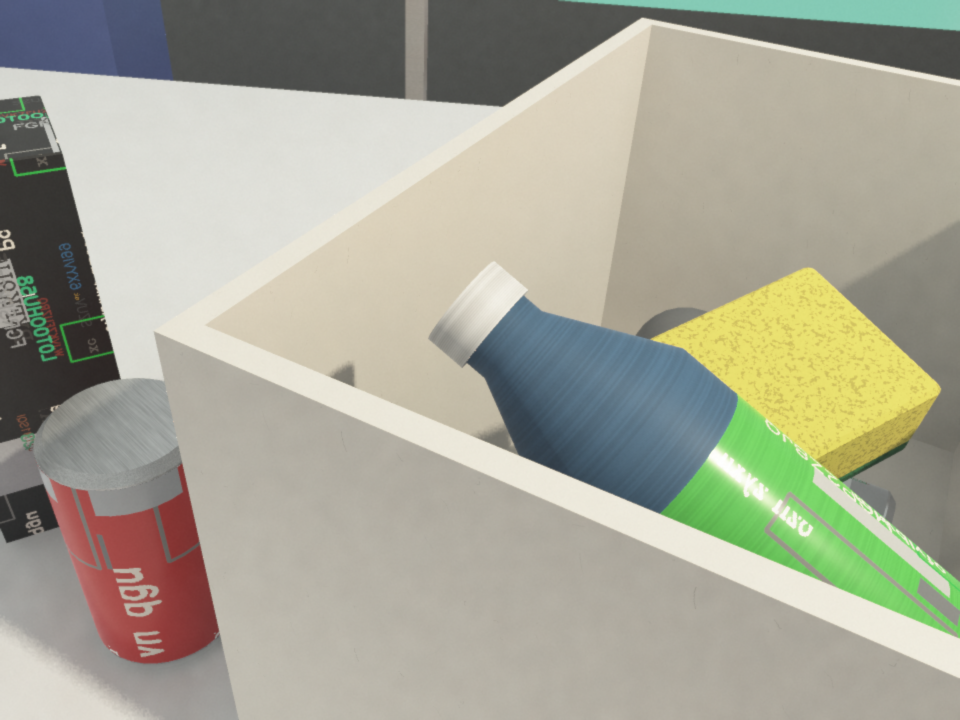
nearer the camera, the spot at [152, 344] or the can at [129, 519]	the can at [129, 519]
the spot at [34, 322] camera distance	15.1 inches
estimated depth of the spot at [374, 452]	8.2 inches
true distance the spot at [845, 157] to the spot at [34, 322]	16.8 inches
